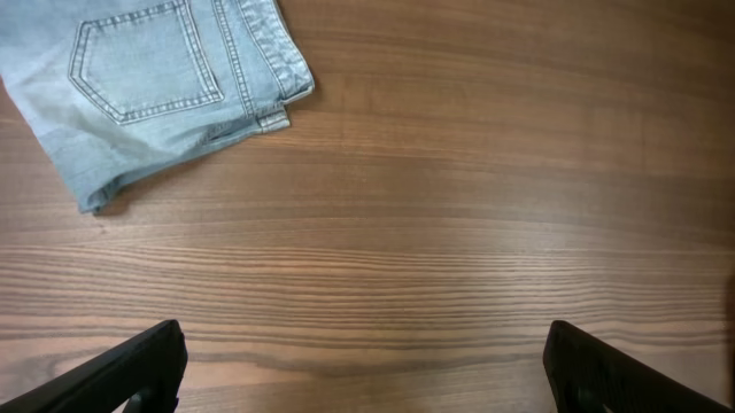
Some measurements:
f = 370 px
**Question:** From where this photo was taken, how far away is the light blue denim shorts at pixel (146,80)? In cm, please. Use a full sentence.
**Answer:** The light blue denim shorts appear at a camera distance of 38.4 cm.

**Question:** How much up or down, in tool terms, separates the jaws' aim from the light blue denim shorts? In cm, please. Use a full sentence.
**Answer:** On the wrist cam picture, the light blue denim shorts are away from where the fingers aim, vertically, by 2.2 cm up.

**Question:** which way to nudge the arm for the light blue denim shorts, left or right
Use a full sentence.
**Answer:** Aligning the TCP with the light blue denim shorts requires a shift to the left.

